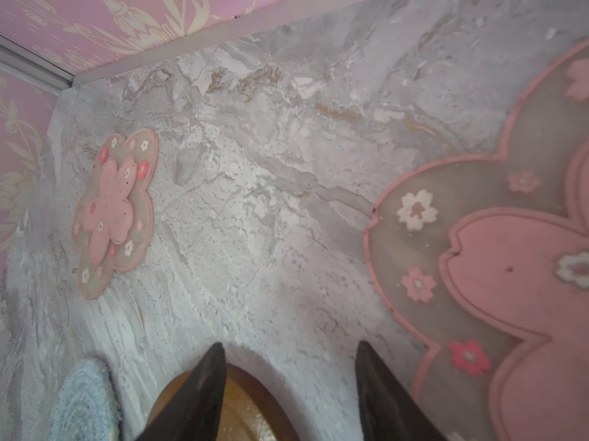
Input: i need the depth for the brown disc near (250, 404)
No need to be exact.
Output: 0.11 m or so.
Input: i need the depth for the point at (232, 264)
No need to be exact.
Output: 0.14 m or so.
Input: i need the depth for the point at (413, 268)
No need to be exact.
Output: 0.10 m or so.
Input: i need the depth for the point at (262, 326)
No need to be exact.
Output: 0.13 m or so.
